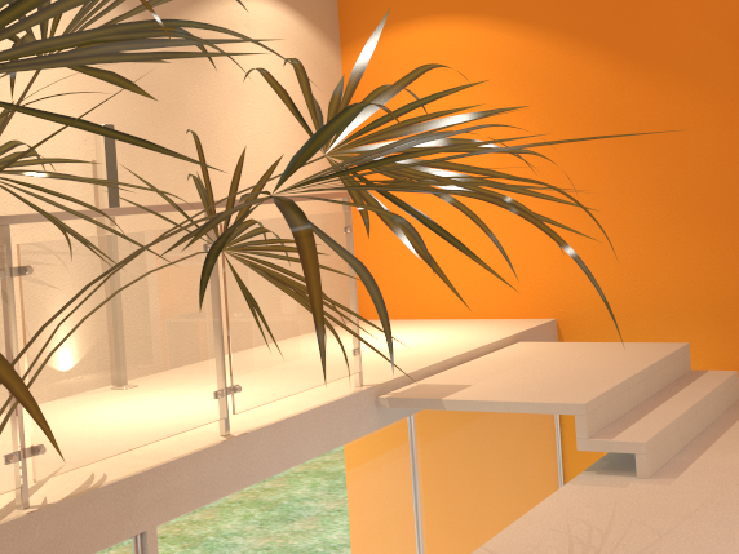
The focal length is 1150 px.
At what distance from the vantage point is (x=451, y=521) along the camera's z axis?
604cm

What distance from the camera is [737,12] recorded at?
256 inches

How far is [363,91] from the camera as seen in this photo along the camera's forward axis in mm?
7826

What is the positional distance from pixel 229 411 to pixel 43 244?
1.54 metres

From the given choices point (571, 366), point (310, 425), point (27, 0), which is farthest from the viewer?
point (571, 366)

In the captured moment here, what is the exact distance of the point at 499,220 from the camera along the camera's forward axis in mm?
7408

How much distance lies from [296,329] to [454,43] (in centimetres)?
326

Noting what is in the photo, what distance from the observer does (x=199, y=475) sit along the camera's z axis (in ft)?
13.9

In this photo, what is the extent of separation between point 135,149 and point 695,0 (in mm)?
3353

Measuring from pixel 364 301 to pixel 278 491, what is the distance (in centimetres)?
336

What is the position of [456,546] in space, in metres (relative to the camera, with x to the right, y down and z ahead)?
(0.46, 1.40, 6.09)

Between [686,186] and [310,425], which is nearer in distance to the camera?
[310,425]

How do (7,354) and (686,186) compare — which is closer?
(7,354)

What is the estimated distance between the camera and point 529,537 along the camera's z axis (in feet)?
13.3

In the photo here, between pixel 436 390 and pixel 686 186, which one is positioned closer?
pixel 436 390

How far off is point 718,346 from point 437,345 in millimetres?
1717

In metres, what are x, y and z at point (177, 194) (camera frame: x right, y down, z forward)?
(-1.06, -0.46, 6.39)

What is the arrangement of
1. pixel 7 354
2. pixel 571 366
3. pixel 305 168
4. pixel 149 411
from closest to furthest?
pixel 7 354 → pixel 149 411 → pixel 571 366 → pixel 305 168

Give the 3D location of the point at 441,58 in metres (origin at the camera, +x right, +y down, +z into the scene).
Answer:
(0.47, -1.45, 7.50)

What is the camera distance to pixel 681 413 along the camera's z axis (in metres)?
5.15

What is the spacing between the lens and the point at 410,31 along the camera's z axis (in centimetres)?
760

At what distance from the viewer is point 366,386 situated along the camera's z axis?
531 cm

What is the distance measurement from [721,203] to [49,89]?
382cm
